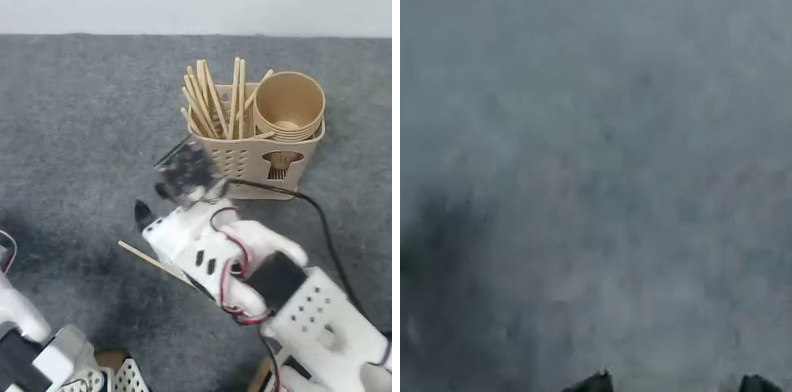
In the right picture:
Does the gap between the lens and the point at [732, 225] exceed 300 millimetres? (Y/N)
Y.
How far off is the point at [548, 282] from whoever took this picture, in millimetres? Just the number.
370
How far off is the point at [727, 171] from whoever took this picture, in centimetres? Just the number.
40.5
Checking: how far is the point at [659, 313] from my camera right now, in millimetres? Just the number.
354
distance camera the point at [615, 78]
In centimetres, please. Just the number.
46.1
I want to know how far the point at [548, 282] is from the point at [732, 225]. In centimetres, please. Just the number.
10.0
